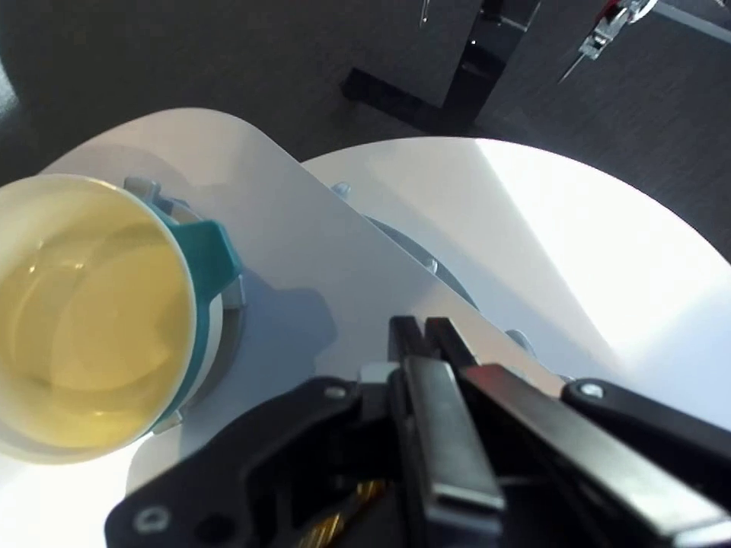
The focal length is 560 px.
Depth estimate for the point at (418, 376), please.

Close to 127 mm.

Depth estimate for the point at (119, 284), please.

Close to 290 mm.

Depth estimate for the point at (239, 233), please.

Close to 315 mm.

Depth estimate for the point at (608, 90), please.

Close to 1568 mm.

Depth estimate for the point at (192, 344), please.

Close to 231 mm.

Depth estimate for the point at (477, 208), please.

Close to 772 mm.

